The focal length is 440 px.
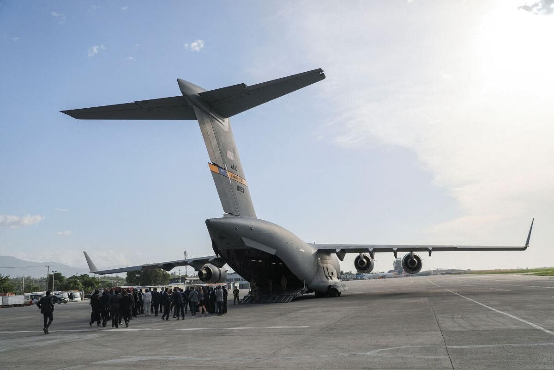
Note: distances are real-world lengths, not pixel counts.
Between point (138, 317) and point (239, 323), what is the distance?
22.1 ft

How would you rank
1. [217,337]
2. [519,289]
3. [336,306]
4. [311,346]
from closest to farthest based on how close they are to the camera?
[311,346], [217,337], [336,306], [519,289]

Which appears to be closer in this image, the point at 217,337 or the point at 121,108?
the point at 217,337

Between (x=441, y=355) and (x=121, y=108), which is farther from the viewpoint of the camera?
(x=121, y=108)

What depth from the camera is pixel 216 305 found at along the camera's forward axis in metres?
17.2

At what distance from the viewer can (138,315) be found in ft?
61.4

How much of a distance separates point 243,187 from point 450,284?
26.1m

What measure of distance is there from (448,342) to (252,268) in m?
13.7

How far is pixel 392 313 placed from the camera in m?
12.7

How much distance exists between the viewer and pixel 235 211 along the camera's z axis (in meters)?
17.0

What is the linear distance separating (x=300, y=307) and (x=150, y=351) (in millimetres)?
9689

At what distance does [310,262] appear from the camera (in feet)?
72.1

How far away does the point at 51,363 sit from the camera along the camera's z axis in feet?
22.9

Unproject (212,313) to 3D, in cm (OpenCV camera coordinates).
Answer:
(-257, 509, 1722)

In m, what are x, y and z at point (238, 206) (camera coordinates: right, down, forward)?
(-1.52, 0.84, 17.33)

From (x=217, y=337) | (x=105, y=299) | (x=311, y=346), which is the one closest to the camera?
(x=311, y=346)

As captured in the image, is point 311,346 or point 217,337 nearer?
point 311,346

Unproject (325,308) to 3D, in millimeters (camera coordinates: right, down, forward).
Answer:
(1776, 4504, 15867)

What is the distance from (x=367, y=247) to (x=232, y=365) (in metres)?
18.1

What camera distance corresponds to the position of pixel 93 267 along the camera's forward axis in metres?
26.0

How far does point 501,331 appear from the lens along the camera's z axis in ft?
26.6

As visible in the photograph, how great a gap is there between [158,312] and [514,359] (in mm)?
16278

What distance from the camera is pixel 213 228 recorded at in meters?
16.1
